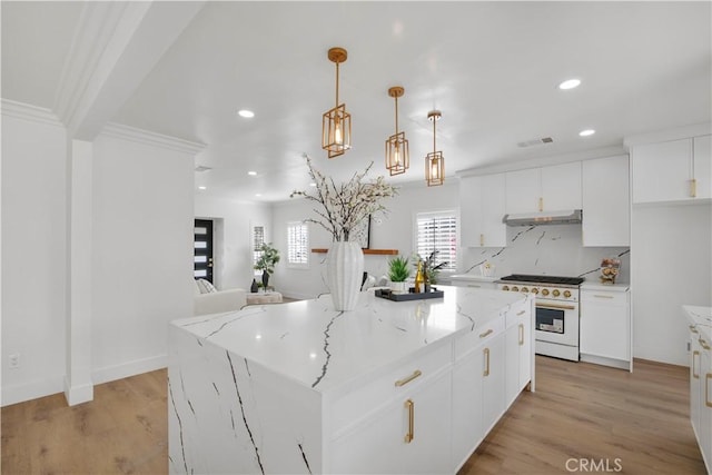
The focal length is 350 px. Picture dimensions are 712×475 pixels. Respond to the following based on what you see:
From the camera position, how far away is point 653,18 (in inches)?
68.7

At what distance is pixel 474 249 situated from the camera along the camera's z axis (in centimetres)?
545

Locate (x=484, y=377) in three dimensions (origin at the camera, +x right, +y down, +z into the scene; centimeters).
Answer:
(77, 84, 209)

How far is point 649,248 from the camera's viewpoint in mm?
4023

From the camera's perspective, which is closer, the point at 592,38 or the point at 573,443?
the point at 592,38

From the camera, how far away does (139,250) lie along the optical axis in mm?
3533

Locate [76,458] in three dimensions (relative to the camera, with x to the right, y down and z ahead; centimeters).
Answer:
(-171, 135, 212)

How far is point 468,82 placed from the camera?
7.97ft

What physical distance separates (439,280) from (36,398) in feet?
16.7

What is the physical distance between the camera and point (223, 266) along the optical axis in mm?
7988

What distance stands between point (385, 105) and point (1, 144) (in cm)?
311

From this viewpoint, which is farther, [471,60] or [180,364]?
[471,60]

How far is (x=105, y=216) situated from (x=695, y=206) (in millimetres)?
6098

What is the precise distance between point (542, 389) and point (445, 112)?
2630 mm

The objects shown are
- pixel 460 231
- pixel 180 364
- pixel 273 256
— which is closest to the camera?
pixel 180 364

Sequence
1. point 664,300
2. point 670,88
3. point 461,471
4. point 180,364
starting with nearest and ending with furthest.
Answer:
point 180,364 → point 461,471 → point 670,88 → point 664,300

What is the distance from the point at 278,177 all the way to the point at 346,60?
3741mm

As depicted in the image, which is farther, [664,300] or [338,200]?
[664,300]

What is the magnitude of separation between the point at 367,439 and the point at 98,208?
3.38 metres

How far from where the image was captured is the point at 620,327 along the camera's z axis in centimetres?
375

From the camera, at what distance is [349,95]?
2.61 metres

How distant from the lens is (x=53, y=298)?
9.91 ft

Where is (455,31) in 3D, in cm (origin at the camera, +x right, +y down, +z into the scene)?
(53, -110, 186)
